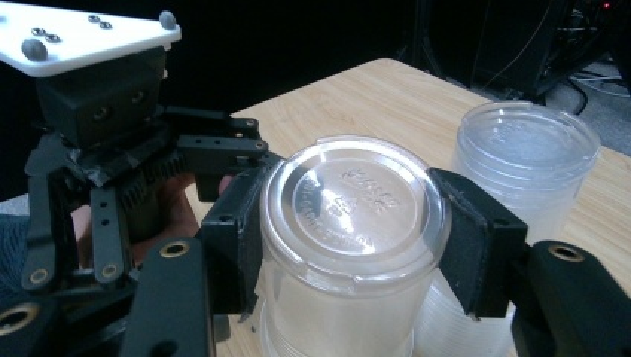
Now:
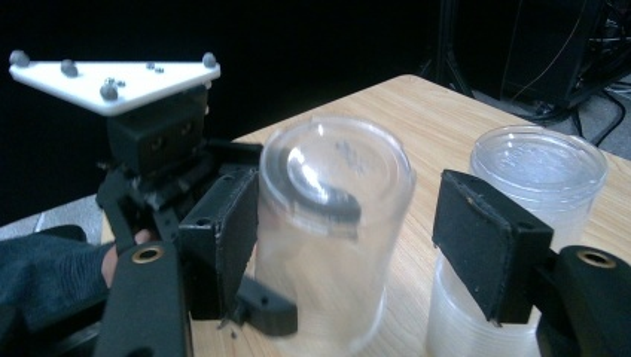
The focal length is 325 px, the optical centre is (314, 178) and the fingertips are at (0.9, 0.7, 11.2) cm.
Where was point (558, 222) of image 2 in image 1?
[548, 201]
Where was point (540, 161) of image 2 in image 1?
[530, 137]
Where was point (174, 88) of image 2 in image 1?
[124, 49]
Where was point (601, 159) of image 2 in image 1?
[592, 136]
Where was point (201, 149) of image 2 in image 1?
[156, 118]
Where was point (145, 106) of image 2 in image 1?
[86, 67]
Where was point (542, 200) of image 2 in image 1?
[532, 177]
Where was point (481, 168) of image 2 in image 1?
[470, 145]
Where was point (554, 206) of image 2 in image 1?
[544, 184]
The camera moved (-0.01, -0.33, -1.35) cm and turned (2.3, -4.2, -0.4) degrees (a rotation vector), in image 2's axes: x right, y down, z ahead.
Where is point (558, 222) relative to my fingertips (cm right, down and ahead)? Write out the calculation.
Same point in image 1: (548, 201)
Lens distortion: small
Corrected for the turn = (548, 201) rotated by (-2.3, 4.2, 0.4) degrees = (587, 218)
Parallax in x = 587 - 558 = 29 px
Pixels from centre = 587 - 314 = 273 px
Depth = (focal length × move right - pixels from centre × move ahead) / parallax = (325 × (-0.01) - 273 × (-1.35)) / 29 = (-3.25 - (-368.55)) / 29 = 365.3 / 29 = 12.6 cm
Right of the camera = (x - centre x) × depth / focal length = (558 - 314) × 12.6 / 325 = 9.5 cm
Down from the camera = (y - centre y) × depth / focal length = (222 - 178) × 12.6 / 325 = 1.7 cm
Offset = (right, down, depth) - fingertips = (9.5, 1.7, 12.6) - (0.9, 0.7, 11.2) = (8.6, 1.0, 1.4) cm
Between the fingers? no
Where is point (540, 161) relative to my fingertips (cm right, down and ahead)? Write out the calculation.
Same point in image 1: (530, 137)
Lens distortion: small
Corrected for the turn = (530, 137) rotated by (-2.3, 4.2, 0.4) degrees = (565, 150)
Parallax in x = 565 - 540 = 25 px
Pixels from centre = 565 - 314 = 251 px
Depth = (focal length × move right - pixels from centre × move ahead) / parallax = (325 × (-0.01) - 251 × (-1.35)) / 25 = (-3.25 - (-338.85)) / 25 = 335.6 / 25 = 13.4 cm
Right of the camera = (x - centre x) × depth / focal length = (540 - 314) × 13.4 / 325 = 9.3 cm
Down from the camera = (y - centre y) × depth / focal length = (161 - 178) × 13.4 / 325 = -0.7 cm
Offset = (right, down, depth) - fingertips = (9.3, -0.7, 13.4) - (0.9, 0.7, 11.2) = (8.4, -1.4, 2.2) cm
Between the fingers? no
